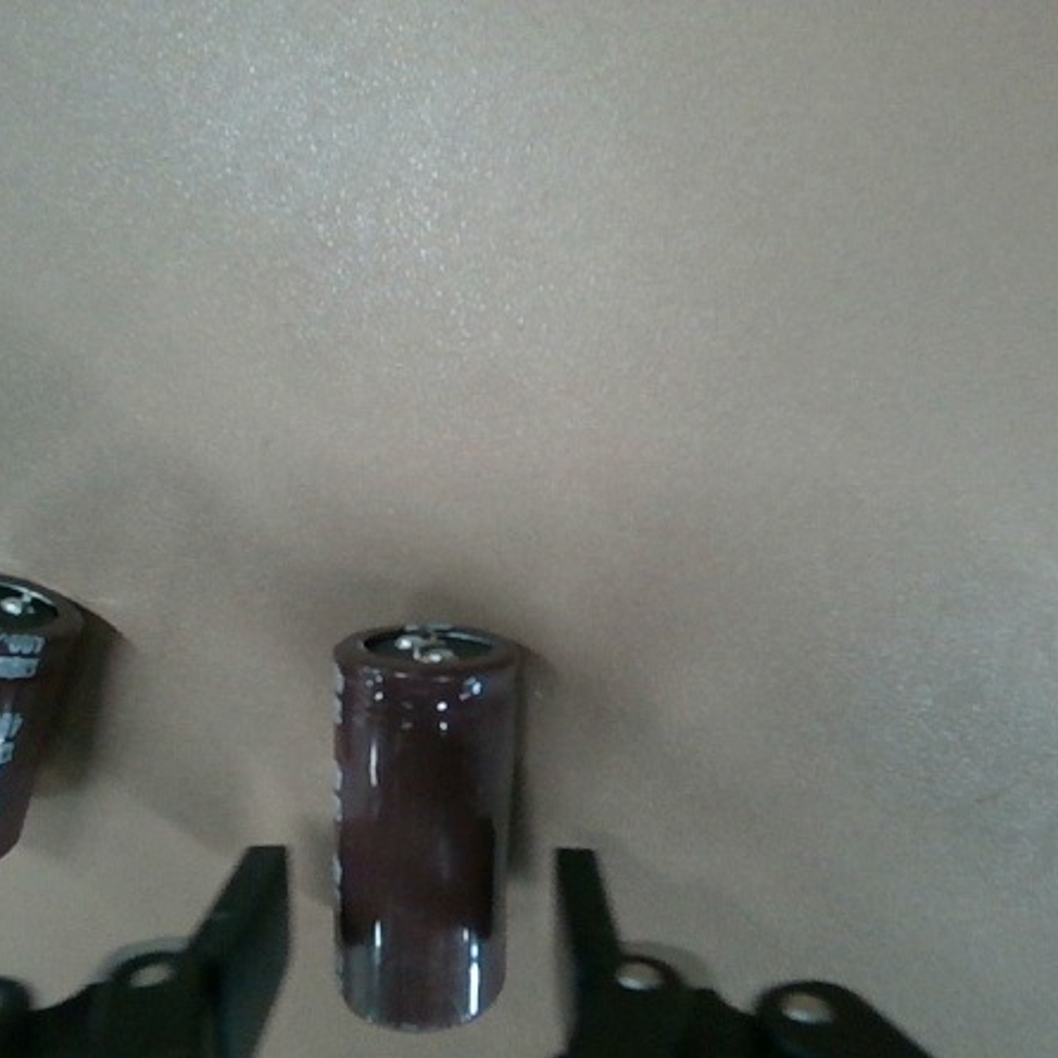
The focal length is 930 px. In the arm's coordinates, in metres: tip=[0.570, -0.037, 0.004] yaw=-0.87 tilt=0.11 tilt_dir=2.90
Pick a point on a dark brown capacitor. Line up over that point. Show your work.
Dark brown capacitor: at (422, 823)
Spot straight below the gripper: (418, 929)
Gap right in the image ≈ 0.005 m
Gap up in the image ≈ 0.030 m
Image right, in the arm's axes = (cos(yaw), sin(yaw)) = (cos(-0.87), sin(-0.87)) = (0.645, -0.764)
Image up, in the arm's axes = (-sin(yaw), cos(yaw)) = (0.764, 0.645)
Move = gap right × image right + gap up × image up = 0.005 × (0.645, -0.764) + 0.030 × (0.764, 0.645) = (0.026, 0.016) m
Goal = tip + move = (0.570, -0.037) + (0.026, 0.016) = (0.596, -0.021) m
Length of the move = √(0.026² + 0.016²) = 0.031 m
Already lined up (within 0.02 m)? 0.031 ≥ 0.02, so no
